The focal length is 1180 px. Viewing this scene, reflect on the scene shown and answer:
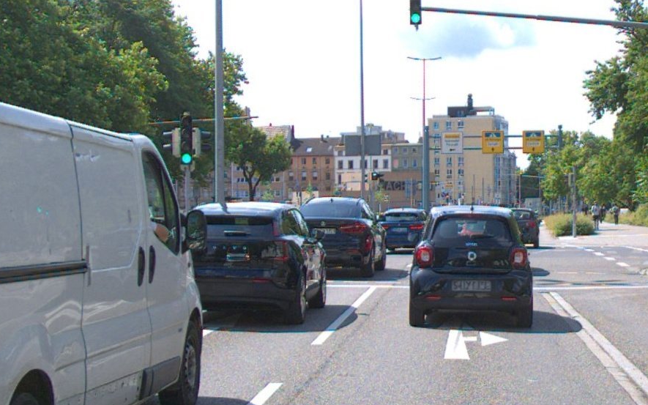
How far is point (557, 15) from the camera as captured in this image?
26.7 meters

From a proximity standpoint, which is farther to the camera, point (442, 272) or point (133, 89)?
point (133, 89)

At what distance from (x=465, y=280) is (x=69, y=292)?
31.0 feet

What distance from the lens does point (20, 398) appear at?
5.55 meters

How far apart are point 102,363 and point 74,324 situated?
1.45ft

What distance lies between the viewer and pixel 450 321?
15391mm

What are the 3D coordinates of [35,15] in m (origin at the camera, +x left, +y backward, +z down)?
(12.62, -54.44, -7.88)

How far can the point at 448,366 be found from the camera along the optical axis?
1105 centimetres

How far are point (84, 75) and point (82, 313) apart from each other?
1869 inches

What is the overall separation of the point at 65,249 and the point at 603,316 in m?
11.1

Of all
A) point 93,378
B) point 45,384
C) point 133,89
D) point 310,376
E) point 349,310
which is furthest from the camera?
point 133,89

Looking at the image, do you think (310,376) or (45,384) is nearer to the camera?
(45,384)

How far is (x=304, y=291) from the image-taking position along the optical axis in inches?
601

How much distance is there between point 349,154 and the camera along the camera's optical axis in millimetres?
57539

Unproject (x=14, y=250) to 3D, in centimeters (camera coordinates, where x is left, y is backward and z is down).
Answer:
(134, -538, 20)

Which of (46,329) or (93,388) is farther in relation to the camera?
(93,388)

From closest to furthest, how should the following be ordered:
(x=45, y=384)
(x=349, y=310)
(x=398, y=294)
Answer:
(x=45, y=384) → (x=349, y=310) → (x=398, y=294)

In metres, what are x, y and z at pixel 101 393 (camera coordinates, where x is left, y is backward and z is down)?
(1.20, -6.67, 0.99)

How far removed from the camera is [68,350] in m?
6.05

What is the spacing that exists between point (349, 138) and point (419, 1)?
30676 mm

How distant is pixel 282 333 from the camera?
553 inches

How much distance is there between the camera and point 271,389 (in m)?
9.62

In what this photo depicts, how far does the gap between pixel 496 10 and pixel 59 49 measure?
3017cm
